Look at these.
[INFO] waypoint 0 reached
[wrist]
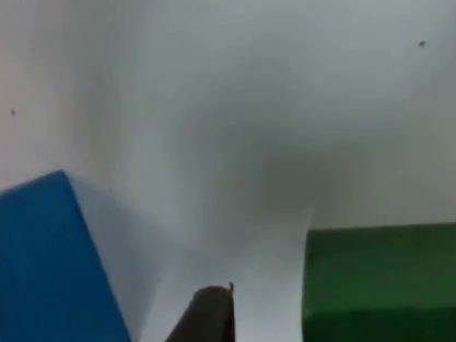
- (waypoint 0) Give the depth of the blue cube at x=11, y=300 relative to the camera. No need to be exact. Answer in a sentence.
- The z-distance from the camera to the blue cube at x=11, y=300 is 129 mm.
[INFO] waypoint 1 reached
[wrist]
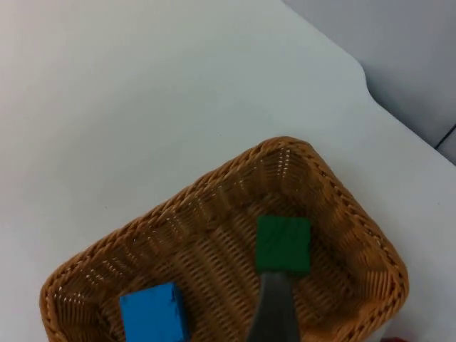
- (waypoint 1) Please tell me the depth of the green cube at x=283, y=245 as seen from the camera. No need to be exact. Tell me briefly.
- The green cube at x=283, y=245 sits 396 mm from the camera.
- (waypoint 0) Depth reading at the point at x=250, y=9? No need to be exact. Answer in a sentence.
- The estimated depth of the point at x=250, y=9 from the camera is 155 mm.
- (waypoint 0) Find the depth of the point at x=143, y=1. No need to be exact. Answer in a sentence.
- From the lens, the point at x=143, y=1 is about 159 mm away.
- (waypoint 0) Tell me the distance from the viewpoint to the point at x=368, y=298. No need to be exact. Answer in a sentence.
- Relative to the camera, the point at x=368, y=298 sits at a depth of 114 mm.
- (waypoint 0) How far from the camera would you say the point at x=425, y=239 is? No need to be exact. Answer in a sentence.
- Judging by eye, the point at x=425, y=239 is 144 mm from the camera.
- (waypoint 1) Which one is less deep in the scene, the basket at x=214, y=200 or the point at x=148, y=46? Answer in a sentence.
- Between the basket at x=214, y=200 and the point at x=148, y=46, the one more in the foreground is the basket at x=214, y=200.
